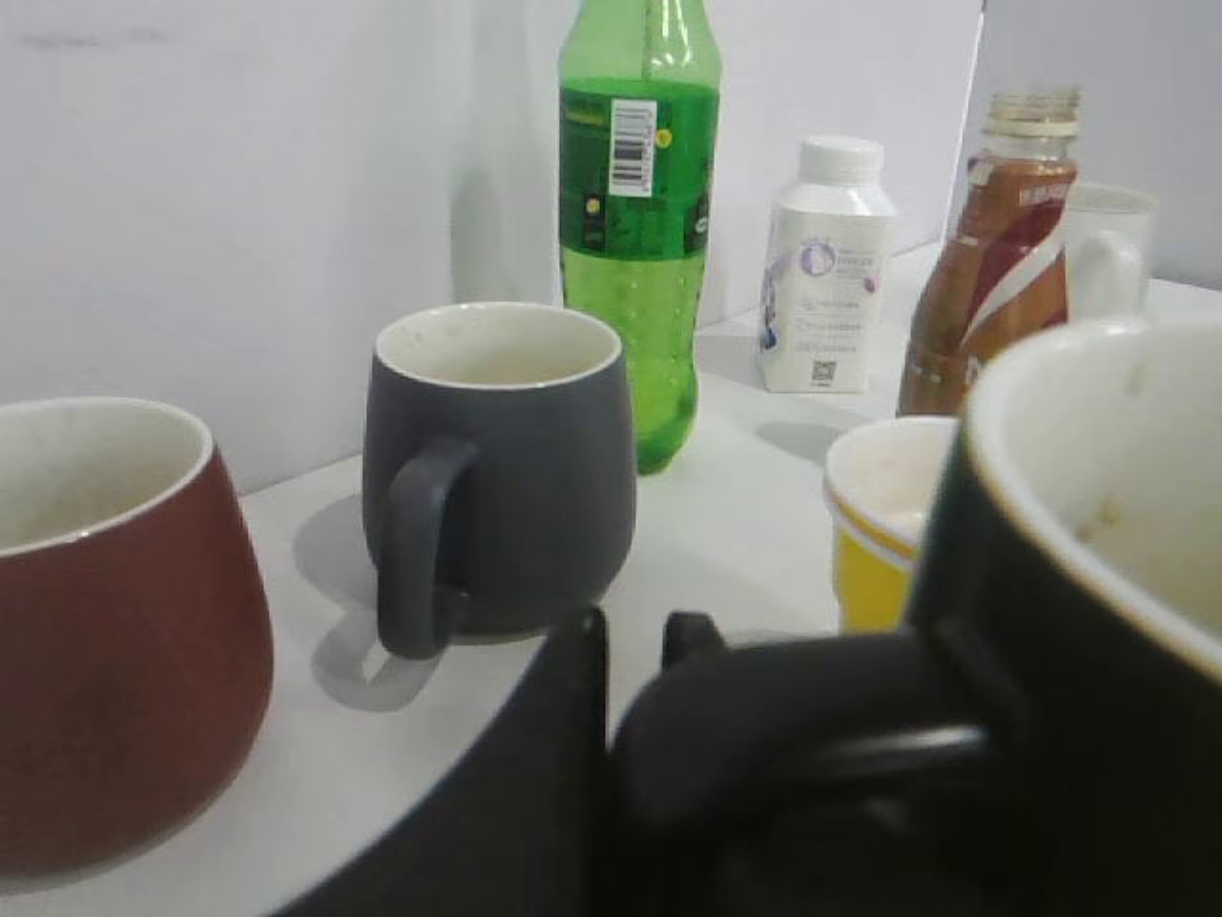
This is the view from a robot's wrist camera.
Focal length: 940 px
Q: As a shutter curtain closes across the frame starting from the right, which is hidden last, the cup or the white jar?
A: the cup
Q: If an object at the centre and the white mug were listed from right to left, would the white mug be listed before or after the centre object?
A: before
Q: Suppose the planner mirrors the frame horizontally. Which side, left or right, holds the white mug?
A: left
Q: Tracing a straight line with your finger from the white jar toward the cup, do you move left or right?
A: left
